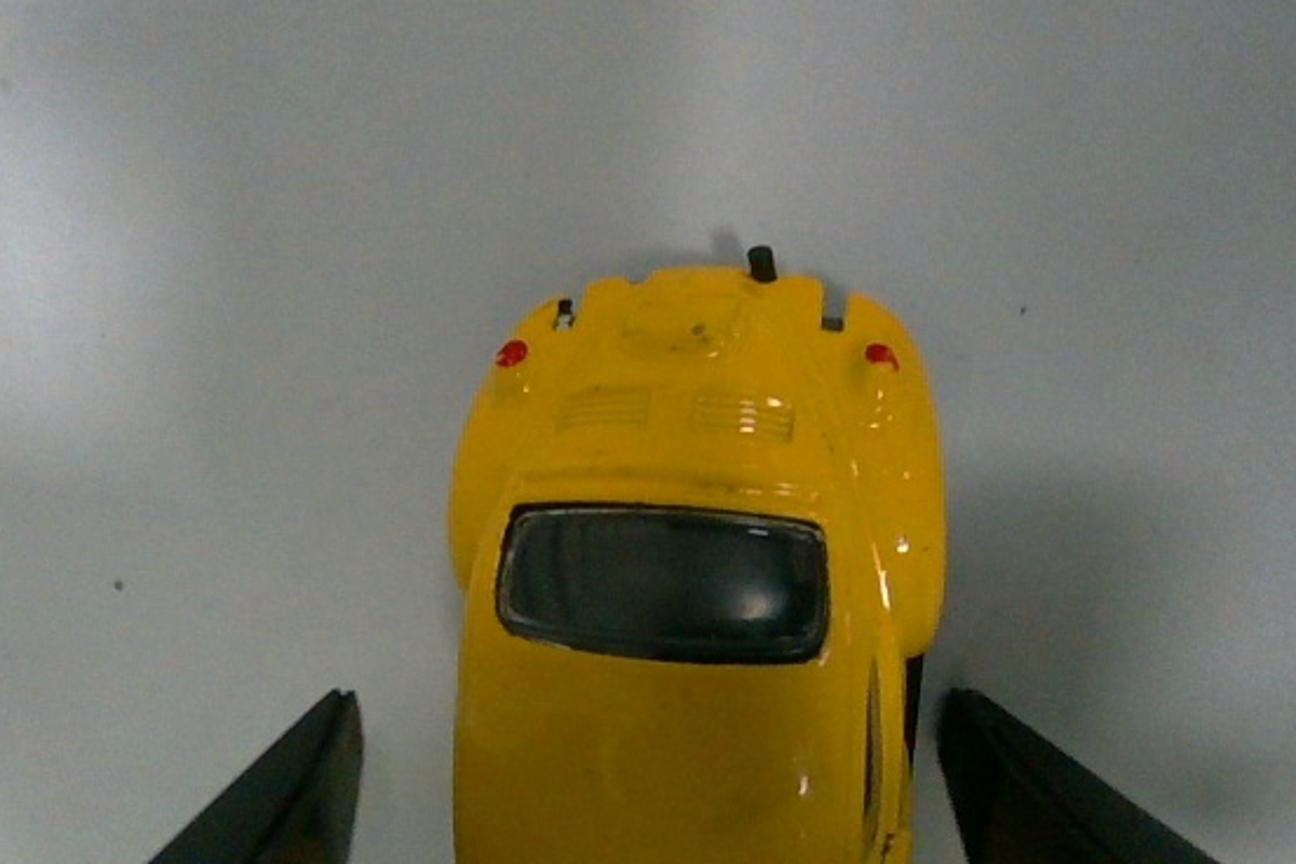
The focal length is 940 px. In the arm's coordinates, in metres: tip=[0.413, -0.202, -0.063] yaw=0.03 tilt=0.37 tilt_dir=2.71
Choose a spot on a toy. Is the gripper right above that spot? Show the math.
Toy: pixel (689, 721)
Where the gripper would land: (632, 696)
Offset right in the picture ≈ 0.009 m
Offset up in the picture ≈ 0.015 m, after correcting for the viewing angle (in raw pixels, the point is below the landing spot)
Picture right, in the arm's axes = (cos(yaw), sin(yaw)) = (cos(0.03), sin(0.03)) = (1.000, 0.030)
Picture up, in the arm's axes = (-sin(yaw), cos(yaw)) = (-0.030, 1.000)
Move = offset right × picture right + offset up × picture up = 0.009 × (1.000, 0.030) + 0.015 × (-0.030, 1.000) = (0.009, 0.015) m
New position = tip + move = (0.413, -0.202) + (0.009, 0.015) = (0.422, -0.187) m
Distance to move = √(0.009² + 0.015²) = 0.017 m
Lined up (within 0.02 m)? 0.017 < 0.02, so yes
